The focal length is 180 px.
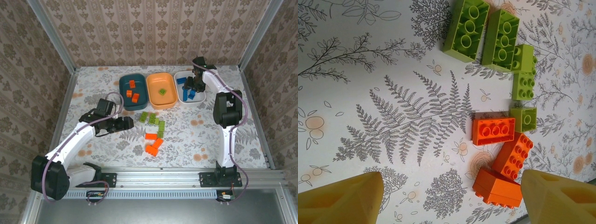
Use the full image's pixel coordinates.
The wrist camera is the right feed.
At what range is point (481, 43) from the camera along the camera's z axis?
0.22 metres

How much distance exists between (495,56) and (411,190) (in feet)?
0.59

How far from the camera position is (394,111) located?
0.18 m

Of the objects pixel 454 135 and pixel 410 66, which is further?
pixel 454 135

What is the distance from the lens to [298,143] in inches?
5.83

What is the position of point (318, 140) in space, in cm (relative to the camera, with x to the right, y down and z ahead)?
(-11.2, 2.4, 15.4)

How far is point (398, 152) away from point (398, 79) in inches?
2.95

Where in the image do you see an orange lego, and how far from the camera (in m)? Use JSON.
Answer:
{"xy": [497, 188], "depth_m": 0.222}

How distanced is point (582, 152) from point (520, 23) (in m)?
0.30

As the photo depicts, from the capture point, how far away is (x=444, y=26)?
0.647ft

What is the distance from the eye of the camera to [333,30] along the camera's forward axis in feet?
0.49

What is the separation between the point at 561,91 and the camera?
1.031 feet

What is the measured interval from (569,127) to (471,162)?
0.739ft

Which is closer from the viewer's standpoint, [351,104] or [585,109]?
[351,104]

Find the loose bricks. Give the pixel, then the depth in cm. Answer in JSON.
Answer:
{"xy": [481, 131], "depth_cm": 22.4}

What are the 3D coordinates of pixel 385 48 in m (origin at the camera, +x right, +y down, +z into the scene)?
(-0.060, -0.061, 0.171)

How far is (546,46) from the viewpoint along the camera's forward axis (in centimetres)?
28.1

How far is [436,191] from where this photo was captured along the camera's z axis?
217mm
